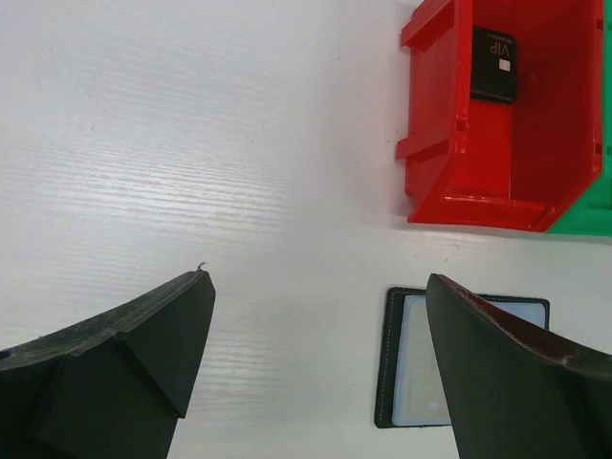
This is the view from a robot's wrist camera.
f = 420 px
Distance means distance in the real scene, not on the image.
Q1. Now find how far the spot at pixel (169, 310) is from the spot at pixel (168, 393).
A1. Roughly 0.022m.

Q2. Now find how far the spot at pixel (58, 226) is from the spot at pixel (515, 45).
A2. Roughly 0.370m.

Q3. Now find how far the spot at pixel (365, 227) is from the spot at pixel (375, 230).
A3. Roughly 0.008m.

